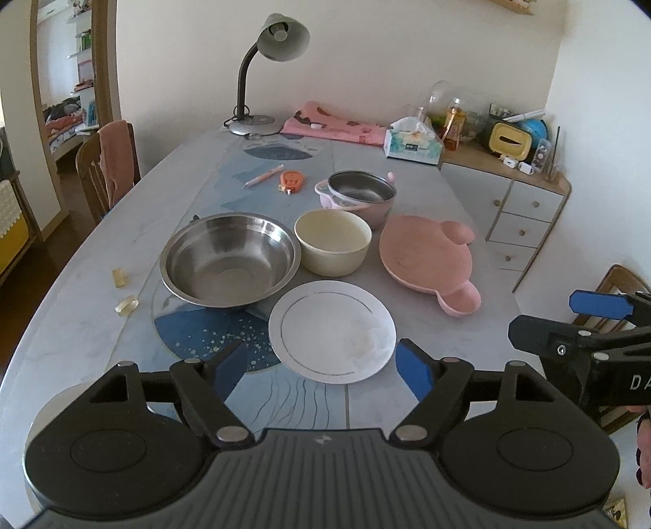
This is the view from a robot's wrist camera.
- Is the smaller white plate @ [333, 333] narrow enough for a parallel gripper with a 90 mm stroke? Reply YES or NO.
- NO
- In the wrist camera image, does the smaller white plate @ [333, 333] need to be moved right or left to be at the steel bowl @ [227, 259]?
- Left
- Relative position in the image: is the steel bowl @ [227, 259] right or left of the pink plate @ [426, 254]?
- Left
